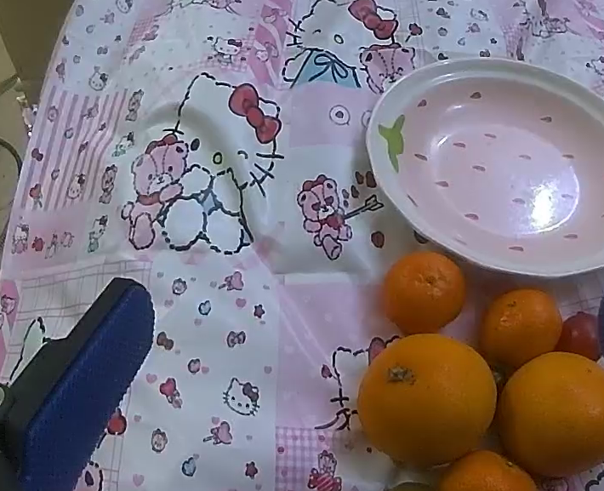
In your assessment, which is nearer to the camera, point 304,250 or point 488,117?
point 304,250

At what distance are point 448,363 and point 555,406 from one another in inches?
2.08

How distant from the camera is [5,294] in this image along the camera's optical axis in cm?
31.7

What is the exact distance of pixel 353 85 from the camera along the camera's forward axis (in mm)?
367

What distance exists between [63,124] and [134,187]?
11.7 centimetres

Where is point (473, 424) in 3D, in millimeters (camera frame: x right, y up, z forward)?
(69, -79, 207)

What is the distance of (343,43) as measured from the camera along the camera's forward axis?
0.393 metres

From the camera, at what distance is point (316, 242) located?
0.295 metres

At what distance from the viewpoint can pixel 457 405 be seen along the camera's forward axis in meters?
0.206

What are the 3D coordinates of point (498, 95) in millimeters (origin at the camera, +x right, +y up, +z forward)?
(150, 112, 369)

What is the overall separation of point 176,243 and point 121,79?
0.176 meters

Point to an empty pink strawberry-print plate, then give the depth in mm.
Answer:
(511,168), 338 mm

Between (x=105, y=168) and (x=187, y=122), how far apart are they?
0.209 ft

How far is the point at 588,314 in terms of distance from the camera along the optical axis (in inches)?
10.08

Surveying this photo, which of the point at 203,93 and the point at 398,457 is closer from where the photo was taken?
the point at 398,457

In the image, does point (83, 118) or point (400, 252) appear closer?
point (400, 252)

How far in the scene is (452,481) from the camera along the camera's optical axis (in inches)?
7.99

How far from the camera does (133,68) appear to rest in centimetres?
38.3
